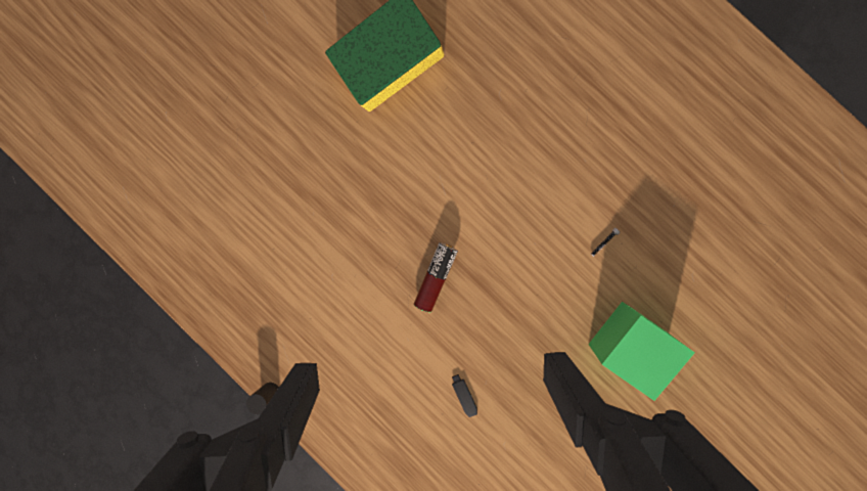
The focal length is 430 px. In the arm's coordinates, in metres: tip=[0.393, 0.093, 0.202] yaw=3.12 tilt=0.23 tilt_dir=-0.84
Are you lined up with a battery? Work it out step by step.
Battery: pixel (435, 277)
Spot straight below the gripper: (472, 258)
Offset right in the image ≈ -0.037 m
Offset up in the image ≈ -0.017 m
Image right, in the arm's axes = (cos(yaw), sin(yaw)) = (cos(3.12), sin(3.12)) = (-1.000, 0.022)
Image up, in the arm's axes = (-sin(yaw), cos(yaw)) = (-0.022, -1.000)
Move = offset right × image right + offset up × image up = -0.037 × (-1.000, 0.022) + (-0.017) × (-0.022, -1.000) = (0.037, 0.016) m
Goal = tip + move = (0.393, 0.093) + (0.037, 0.016) = (0.430, 0.109) m
Distance to move = √(0.037² + 0.016²) = 0.040 m
Lined up (within 0.02 m)? 0.040 ≥ 0.02, so no
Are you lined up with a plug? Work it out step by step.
Plug: pixel (464, 396)
Spot straight below the gripper: (472, 258)
Offset right in the image ≈ -0.012 m
Offset up in the image ≈ -0.147 m
Image right, in the arm's axes = (cos(yaw), sin(yaw)) = (cos(3.12), sin(3.12)) = (-1.000, 0.022)
Image up, in the arm's axes = (-sin(yaw), cos(yaw)) = (-0.022, -1.000)
Move = offset right × image right + offset up × image up = -0.012 × (-1.000, 0.022) + (-0.147) × (-0.022, -1.000) = (0.015, 0.147) m
Goal = tip + move = (0.393, 0.093) + (0.015, 0.147) = (0.408, 0.240) m
Distance to move = √(0.015² + 0.147²) = 0.148 m
Lined up (within 0.02 m)? 0.148 ≥ 0.02, so no
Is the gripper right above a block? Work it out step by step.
Block: pixel (639, 351)
Spot straight below the gripper: (472, 258)
Offset right in the image ≈ 0.147 m
Offset up in the image ≈ -0.079 m
Image right, in the arm's axes = (cos(yaw), sin(yaw)) = (cos(3.12), sin(3.12)) = (-1.000, 0.022)
Image up, in the arm's axes = (-sin(yaw), cos(yaw)) = (-0.022, -1.000)
Move = offset right × image right + offset up × image up = 0.147 × (-1.000, 0.022) + (-0.079) × (-0.022, -1.000) = (-0.145, 0.082) m
Goal = tip + move = (0.393, 0.093) + (-0.145, 0.082) = (0.248, 0.175) m
Distance to move = √((-0.145)² + 0.082²) = 0.167 m
Lined up (within 0.02 m)? 0.167 ≥ 0.02, so no
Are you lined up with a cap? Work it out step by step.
Cap: pixel (261, 398)
Spot straight below the gripper: (472, 258)
Offset right in the image ≈ -0.229 m
Offset up in the image ≈ -0.143 m
Image right, in the arm's axes = (cos(yaw), sin(yaw)) = (cos(3.12), sin(3.12)) = (-1.000, 0.022)
Image up, in the arm's axes = (-sin(yaw), cos(yaw)) = (-0.022, -1.000)
Move = offset right × image right + offset up × image up = -0.229 × (-1.000, 0.022) + (-0.143) × (-0.022, -1.000) = (0.232, 0.138) m
Goal = tip + move = (0.393, 0.093) + (0.232, 0.138) = (0.625, 0.231) m
Distance to move = √(0.232² + 0.138²) = 0.270 m
Lined up (within 0.02 m)? 0.270 ≥ 0.02, so no
